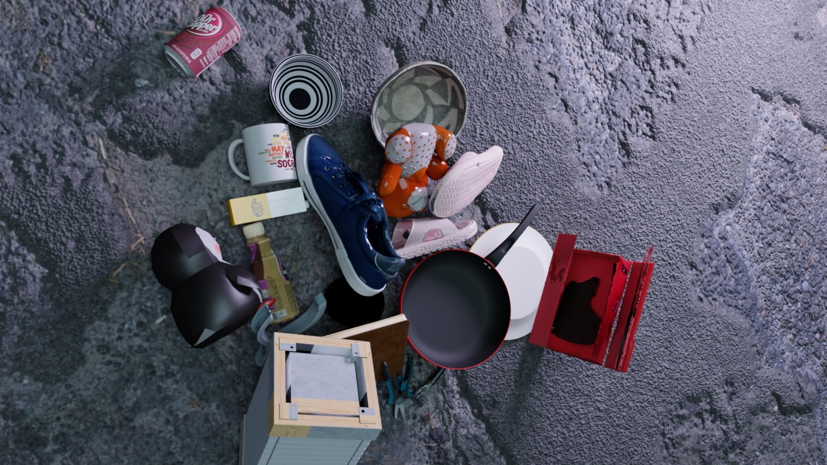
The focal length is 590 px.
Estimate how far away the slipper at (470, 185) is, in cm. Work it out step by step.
Opposite edges: (498, 146), (433, 214)
True size across the view ≈ 17.0 cm
Apparent size = √((498 - 433)² + (214 - 146)²) = 94 px
Distance = focal length · true size / apparent size = 590 · 17.0 / 94 = 106.7 cm
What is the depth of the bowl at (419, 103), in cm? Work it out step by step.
Opposite edges: (371, 107), (467, 107)
True size across the view ≈ 16.9 cm
Apparent size = 467 - 371 = 96 px
Distance = focal length · true size / apparent size = 590 · 16.9 / 96 = 103.9 cm
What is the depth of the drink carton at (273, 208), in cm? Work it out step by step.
Opposite edges: (229, 213), (305, 198)
True size across the view ≈ 12.6 cm
Apparent size = √((305 - 229)² + (213 - 198)²) = 77 px
Distance = focal length · true size / apparent size = 590 · 12.6 / 77 = 96.5 cm
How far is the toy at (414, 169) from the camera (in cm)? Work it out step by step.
Opposite edges: (409, 123), (409, 215)
True size across the view ≈ 15.7 cm
Apparent size = 215 - 123 = 92 px
Distance = focal length · true size / apparent size = 590 · 15.7 / 92 = 100.7 cm
